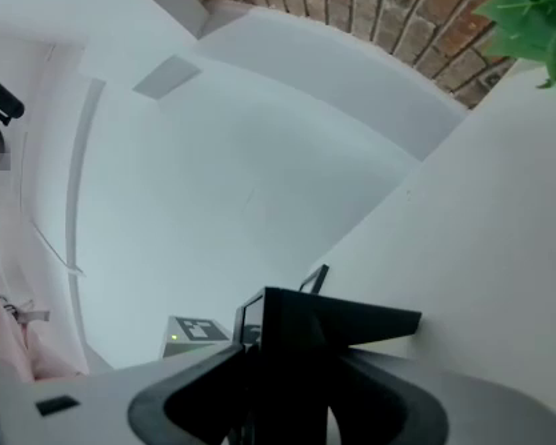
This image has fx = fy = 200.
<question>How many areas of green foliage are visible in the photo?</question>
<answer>One.</answer>
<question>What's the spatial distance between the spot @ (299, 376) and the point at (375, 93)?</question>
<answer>0.594 m</answer>
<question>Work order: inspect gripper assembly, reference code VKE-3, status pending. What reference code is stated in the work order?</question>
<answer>VKE-3</answer>
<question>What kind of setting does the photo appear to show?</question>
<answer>The photo appears to show an indoor space with pale surfaces and a section of brickwork.</answer>
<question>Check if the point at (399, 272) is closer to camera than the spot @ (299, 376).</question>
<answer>No</answer>
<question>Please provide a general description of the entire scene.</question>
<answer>The photo is a tilted, wide-angle view of a pale interior, with black gripper parts in the foreground at the bottom. Large white surfaces fill most of the view, with a section of brickwork along the top and green leaves in the upper right corner. A small grey device with a lit green indicator is near the bottom, and something pale pink is at the lower left.</answer>
